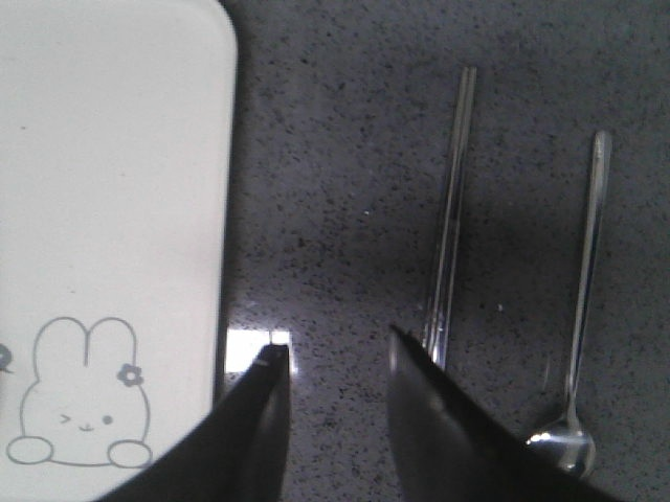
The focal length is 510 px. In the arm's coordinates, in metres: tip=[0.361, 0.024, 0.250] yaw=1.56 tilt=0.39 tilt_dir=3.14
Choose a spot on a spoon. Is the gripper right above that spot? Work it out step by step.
Spoon: at (561, 441)
Going straight down, the gripper lands at: (344, 313)
Offset right in the image ~ 0.104 m
Offset up in the image ~ -0.065 m
Image right, in the arm's axes = (cos(yaw), sin(yaw)) = (cos(1.56), sin(1.56)) = (0.011, 1.000)
Image up, in the arm's axes = (-sin(yaw), cos(yaw)) = (-1.000, 0.011)
Move = offset right * image right + offset up * image up = 0.104 * (0.011, 1.000) + (-0.065) * (-1.000, 0.011) = (0.066, 0.103) m
Goal = tip + move = (0.361, 0.024) + (0.066, 0.103) = (0.427, 0.127) m
Distance to move = sqrt(0.066**2 + 0.103**2) = 0.122 m
Lined up (within 0.02 m)? 0.122 >= 0.02, so no
